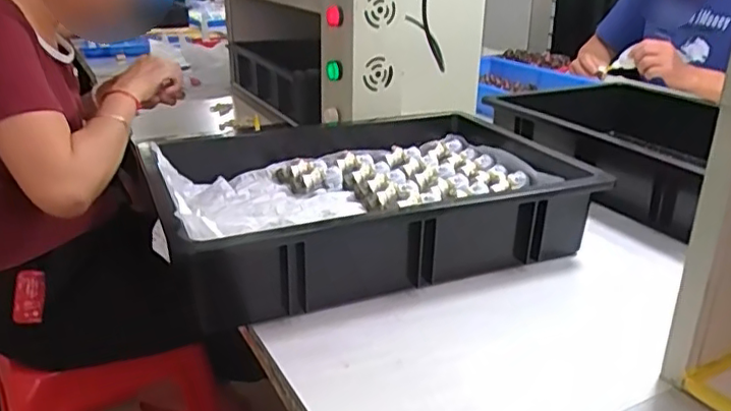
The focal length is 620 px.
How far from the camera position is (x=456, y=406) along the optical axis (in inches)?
17.68

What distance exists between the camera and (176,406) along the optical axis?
129.6cm

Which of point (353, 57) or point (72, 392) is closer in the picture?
point (353, 57)

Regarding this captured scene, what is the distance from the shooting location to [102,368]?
98.5cm

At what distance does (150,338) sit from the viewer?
0.98 meters

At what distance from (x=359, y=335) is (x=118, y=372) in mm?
633

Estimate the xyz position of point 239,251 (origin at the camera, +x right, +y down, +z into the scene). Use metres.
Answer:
(-0.099, 0.037, 0.486)

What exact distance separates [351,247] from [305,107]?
60.9 cm

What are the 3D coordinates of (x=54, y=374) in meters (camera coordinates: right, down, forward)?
(-0.487, 0.265, 0.964)

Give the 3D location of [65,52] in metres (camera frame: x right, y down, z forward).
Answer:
(-0.499, -0.255, 1.026)

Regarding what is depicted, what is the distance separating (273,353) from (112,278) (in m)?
0.51

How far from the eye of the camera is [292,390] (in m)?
0.47

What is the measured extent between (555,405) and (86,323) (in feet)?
2.48

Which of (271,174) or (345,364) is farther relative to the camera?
(271,174)

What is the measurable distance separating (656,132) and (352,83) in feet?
2.04

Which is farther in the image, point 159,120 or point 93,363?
point 159,120

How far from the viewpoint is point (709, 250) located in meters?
0.43

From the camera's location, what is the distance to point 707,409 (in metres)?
0.44

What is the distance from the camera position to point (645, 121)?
3.715ft

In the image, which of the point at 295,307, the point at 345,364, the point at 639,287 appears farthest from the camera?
the point at 639,287

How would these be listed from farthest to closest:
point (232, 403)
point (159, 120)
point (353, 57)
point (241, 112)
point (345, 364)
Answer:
point (232, 403) → point (241, 112) → point (159, 120) → point (353, 57) → point (345, 364)

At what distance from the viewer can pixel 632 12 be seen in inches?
60.98

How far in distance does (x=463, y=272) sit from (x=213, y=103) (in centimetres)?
85.5
